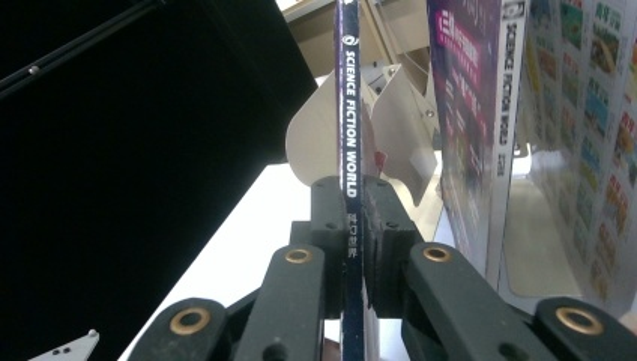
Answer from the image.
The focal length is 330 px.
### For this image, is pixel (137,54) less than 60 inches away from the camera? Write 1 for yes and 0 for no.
1

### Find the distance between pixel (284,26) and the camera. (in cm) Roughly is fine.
128 centimeters

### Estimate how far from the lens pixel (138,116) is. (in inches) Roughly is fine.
45 inches

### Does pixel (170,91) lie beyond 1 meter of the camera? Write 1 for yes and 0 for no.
1

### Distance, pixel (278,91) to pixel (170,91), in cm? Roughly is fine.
46 centimeters

